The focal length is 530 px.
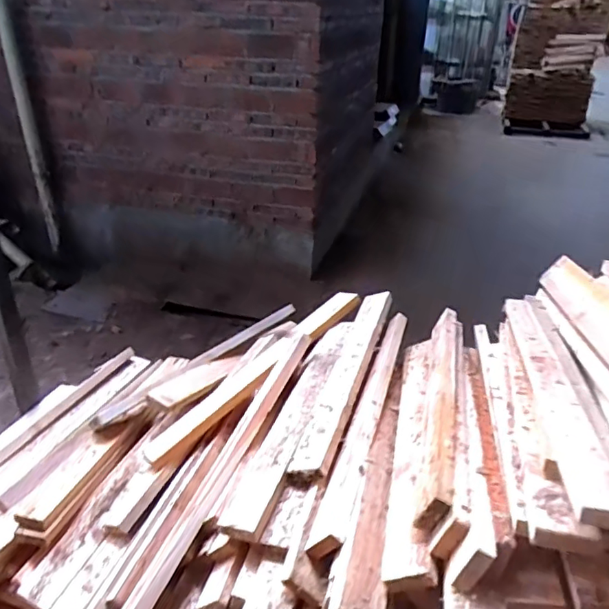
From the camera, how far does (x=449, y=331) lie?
89.6cm

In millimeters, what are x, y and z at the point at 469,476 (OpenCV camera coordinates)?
(182, 190, 583)

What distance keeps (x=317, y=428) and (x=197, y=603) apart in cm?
26.5

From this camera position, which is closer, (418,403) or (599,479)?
(599,479)

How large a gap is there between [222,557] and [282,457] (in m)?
0.14

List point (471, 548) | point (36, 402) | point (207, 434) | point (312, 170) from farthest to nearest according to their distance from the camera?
1. point (312, 170)
2. point (36, 402)
3. point (207, 434)
4. point (471, 548)

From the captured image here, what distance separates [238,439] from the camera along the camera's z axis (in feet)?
2.64

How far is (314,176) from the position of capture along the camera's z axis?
280.1 cm

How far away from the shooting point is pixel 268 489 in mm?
681

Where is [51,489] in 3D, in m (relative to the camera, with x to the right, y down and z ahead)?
(-0.409, 0.300, 0.856)

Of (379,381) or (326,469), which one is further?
(379,381)

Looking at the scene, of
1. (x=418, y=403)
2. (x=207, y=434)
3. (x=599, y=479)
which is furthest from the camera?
(x=207, y=434)

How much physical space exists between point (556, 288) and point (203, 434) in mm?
620

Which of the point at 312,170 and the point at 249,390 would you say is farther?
the point at 312,170

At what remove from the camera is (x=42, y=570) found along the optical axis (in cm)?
75.6

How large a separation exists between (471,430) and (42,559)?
63.4cm

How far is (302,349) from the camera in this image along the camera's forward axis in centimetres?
90.6

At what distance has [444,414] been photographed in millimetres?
669

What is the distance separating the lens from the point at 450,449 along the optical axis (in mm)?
612

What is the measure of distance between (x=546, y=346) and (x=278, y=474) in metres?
0.39

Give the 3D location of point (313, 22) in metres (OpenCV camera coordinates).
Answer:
(0.042, -1.291, 2.419)

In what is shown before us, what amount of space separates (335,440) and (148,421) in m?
0.45

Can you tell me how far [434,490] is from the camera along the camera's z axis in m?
0.55
